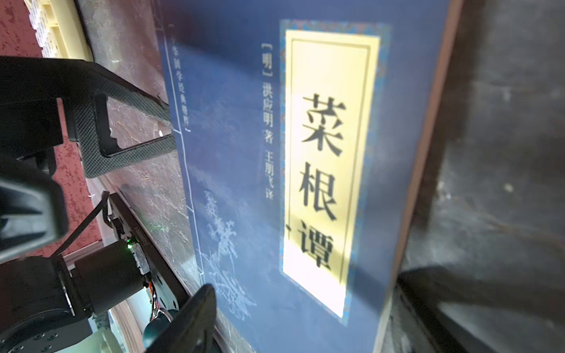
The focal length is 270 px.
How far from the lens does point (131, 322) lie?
21.91 inches

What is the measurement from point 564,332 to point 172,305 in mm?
314

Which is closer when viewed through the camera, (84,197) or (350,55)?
(350,55)

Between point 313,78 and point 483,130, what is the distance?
46 mm

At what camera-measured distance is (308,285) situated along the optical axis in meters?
0.114

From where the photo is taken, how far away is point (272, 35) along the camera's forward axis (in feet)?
0.270

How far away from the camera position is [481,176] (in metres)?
0.067

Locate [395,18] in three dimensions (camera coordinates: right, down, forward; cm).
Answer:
(2.6, -3.4, 5.7)

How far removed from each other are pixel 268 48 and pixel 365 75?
0.036 m

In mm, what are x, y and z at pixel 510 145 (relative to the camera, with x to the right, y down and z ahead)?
(55, -7, 60)

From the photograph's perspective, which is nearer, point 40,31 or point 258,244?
point 258,244

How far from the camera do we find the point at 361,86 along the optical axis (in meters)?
0.068

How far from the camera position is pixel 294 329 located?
0.134 meters

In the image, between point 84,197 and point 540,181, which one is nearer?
point 540,181

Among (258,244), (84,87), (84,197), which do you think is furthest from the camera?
(84,197)

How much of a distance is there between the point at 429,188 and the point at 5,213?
11.3cm

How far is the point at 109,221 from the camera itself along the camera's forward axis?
1.349 feet

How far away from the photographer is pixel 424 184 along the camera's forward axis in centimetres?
7.8

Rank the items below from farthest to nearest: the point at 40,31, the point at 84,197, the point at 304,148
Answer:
the point at 84,197, the point at 40,31, the point at 304,148

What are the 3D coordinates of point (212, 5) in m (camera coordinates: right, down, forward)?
(-0.027, -0.061, 0.099)

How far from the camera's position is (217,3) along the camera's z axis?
0.317ft

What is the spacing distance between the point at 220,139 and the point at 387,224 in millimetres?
80
